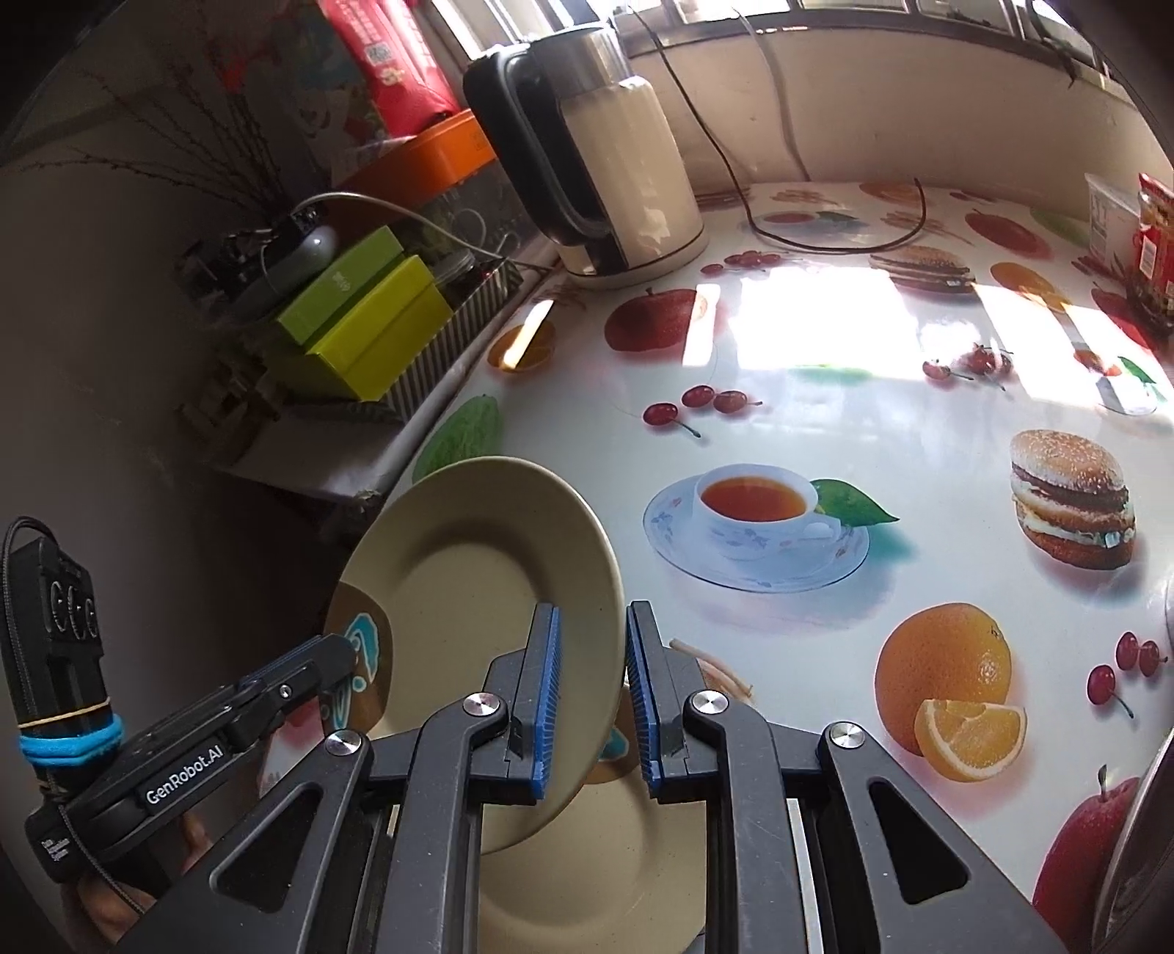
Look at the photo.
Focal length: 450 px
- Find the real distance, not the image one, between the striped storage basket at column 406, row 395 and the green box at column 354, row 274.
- 0.144 m
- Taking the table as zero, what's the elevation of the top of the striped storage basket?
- 0.028 m
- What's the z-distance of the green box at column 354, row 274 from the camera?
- 0.364 m
